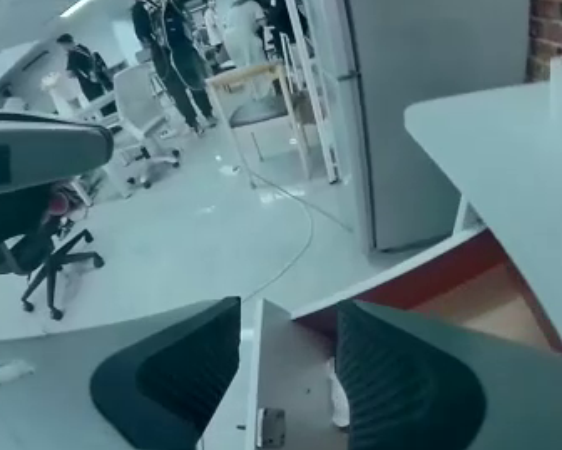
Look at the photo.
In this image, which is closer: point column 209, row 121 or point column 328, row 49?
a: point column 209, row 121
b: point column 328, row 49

b

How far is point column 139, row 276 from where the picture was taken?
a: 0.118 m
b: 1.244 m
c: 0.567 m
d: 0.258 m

b

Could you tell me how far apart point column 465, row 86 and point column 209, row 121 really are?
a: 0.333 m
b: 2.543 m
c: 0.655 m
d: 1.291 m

b

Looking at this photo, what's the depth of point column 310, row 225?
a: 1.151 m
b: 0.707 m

a

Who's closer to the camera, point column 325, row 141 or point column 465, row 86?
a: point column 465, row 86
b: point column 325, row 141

a

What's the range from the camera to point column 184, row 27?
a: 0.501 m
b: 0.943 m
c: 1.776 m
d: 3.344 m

c

